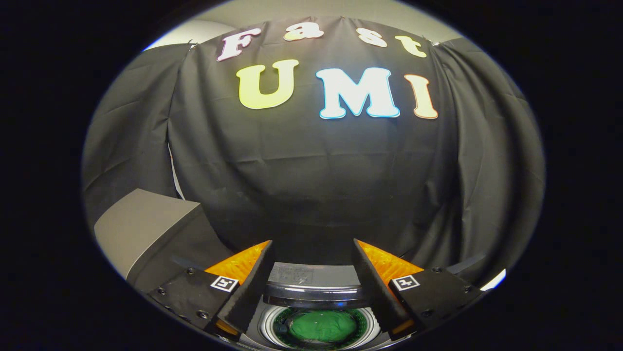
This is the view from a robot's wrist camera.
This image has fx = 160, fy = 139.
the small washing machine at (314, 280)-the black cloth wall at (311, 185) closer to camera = small washing machine
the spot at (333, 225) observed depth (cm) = 80.0
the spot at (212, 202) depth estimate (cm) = 77.3
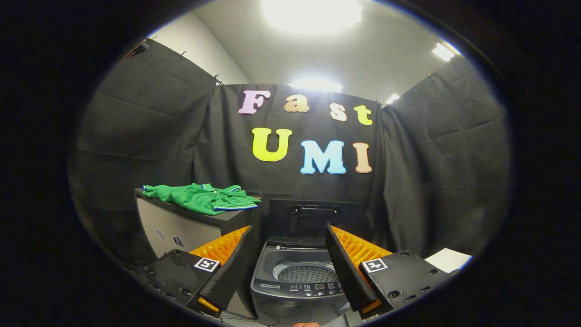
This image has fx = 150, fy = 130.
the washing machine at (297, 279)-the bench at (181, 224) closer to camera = bench
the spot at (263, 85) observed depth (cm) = 125.4
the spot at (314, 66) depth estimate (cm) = 187.8
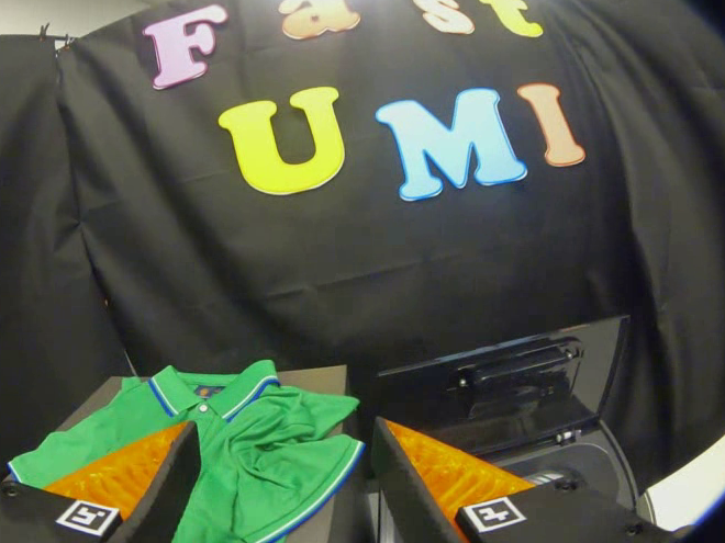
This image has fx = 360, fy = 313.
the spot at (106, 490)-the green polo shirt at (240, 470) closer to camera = spot at (106, 490)
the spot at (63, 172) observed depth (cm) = 72.3
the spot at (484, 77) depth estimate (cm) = 83.0
